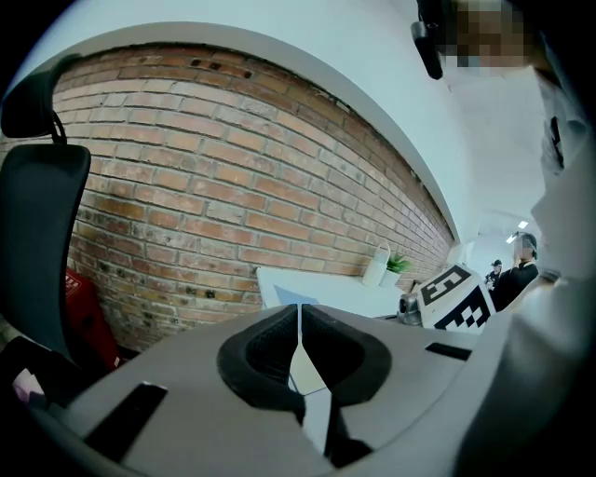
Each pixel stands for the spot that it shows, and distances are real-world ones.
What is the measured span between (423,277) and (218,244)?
76.13 inches

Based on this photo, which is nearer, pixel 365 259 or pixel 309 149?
pixel 309 149

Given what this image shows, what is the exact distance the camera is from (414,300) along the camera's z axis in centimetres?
12.6

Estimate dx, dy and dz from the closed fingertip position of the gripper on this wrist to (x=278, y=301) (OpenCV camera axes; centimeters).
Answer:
(-5.6, 10.9, 22.4)

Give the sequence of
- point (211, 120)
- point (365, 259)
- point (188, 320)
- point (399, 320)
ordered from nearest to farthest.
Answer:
point (399, 320)
point (211, 120)
point (188, 320)
point (365, 259)

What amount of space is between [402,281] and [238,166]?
4.542ft

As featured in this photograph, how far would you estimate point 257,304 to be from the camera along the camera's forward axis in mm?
532

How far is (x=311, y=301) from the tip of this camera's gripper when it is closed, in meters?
0.30

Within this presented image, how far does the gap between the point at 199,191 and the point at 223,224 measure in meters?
0.12

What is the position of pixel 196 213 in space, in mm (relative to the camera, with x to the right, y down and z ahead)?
(-307, -71, 371)

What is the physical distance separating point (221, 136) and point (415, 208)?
3.840 feet

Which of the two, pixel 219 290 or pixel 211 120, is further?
pixel 219 290

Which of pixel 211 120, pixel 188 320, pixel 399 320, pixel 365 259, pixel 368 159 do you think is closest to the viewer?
pixel 399 320

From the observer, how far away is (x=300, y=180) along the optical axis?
1.526ft

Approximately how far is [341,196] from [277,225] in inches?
11.23

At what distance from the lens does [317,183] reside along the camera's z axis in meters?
0.49

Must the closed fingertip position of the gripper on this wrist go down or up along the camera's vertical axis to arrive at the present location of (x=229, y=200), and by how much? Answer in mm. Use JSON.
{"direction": "up", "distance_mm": 165}

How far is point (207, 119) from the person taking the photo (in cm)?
30.3

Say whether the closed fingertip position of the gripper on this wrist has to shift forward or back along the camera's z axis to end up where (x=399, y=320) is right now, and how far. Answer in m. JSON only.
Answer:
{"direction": "forward", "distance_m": 0.029}

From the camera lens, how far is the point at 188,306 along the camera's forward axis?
16.83 inches

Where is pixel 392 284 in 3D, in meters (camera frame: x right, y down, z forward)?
(0.516, 0.261, 0.663)

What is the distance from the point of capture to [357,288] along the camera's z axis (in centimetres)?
56.6

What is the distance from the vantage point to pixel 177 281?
0.39 m

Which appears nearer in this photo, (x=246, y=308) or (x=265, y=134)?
(x=265, y=134)

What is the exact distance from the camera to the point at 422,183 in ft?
2.57

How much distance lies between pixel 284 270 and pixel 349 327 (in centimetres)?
47.4

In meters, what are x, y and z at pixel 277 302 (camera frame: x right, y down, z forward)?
(-0.052, 0.163, 0.328)
